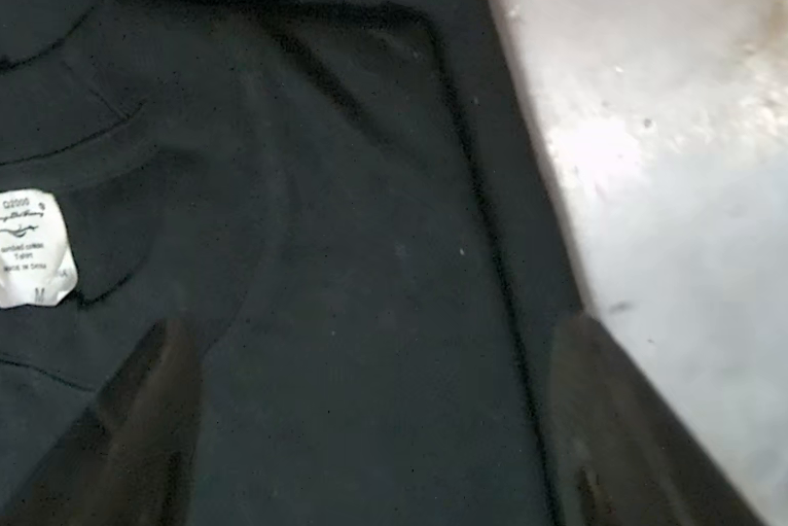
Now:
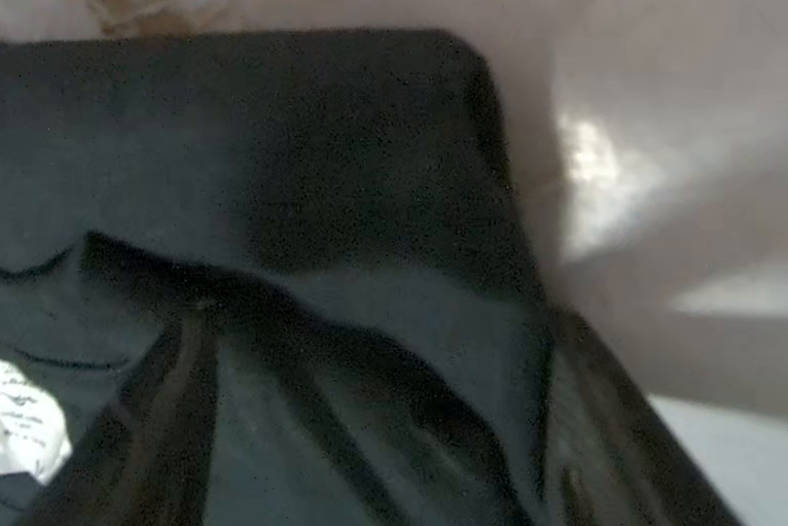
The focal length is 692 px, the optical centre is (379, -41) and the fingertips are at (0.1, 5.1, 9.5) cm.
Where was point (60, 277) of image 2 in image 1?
[81, 36]
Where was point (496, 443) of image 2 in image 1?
[431, 26]
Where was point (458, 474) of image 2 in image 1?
[406, 52]
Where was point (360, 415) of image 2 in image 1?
[333, 39]
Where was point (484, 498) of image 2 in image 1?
[425, 67]
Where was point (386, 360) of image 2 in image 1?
[348, 6]
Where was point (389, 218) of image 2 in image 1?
out of view
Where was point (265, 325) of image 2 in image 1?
[261, 9]
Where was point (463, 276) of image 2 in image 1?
out of view
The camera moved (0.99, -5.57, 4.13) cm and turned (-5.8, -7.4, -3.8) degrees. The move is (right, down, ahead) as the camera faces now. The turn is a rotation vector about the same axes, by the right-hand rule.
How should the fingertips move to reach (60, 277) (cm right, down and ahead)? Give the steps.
Same point in image 1: (81, 36)
Lens distortion: small
Corrected for the turn = (81, 36) rotated by (5.8, 7.4, 3.8) degrees = (181, -52)
Parallax in y = -52 - 277 = -329 px
Pixels from centre = -52 - (-41) = -11 px
Depth = (focal length · move down - pixels from centre · move ahead) / parallax = (692 · (-5.57) - (-11) · 4.13) / (-329) = (-3854.44 - (-45.43)) / (-329) = -3809.01 / (-329) = 11.6 cm
Right of the camera ≈ -5.4 cm
Down from the camera ≈ 5.0 cm
Offset = (right, down, depth) - fingertips = (-5.4, 5.0, 11.6) - (0.1, 5.1, 9.5) = (-5.5, -0.1, 2.1) cm
Between the fingers? no
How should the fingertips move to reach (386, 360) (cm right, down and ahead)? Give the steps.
Same point in image 1: (348, 6)
Lens distortion: small
Corrected for the turn = (348, 6) rotated by (5.8, 7.4, 3.8) degrees = (437, -63)
Parallax in y = -63 - 360 = -423 px
Pixels from centre = -63 - (-41) = -22 px
Depth = (focal length · move down - pixels from centre · move ahead) / parallax = (692 · (-5.57) - (-22) · 4.13) / (-423) = (-3854.44 - (-90.86)) / (-423) = -3763.58 / (-423) = 8.9 cm
Right of the camera ≈ 0.1 cm
Down from the camera ≈ 4.8 cm
Offset = (right, down, depth) - fingertips = (0.1, 4.8, 8.9) - (0.1, 5.1, 9.5) = (0.0, -0.3, -0.6) cm
Between the fingers? yes
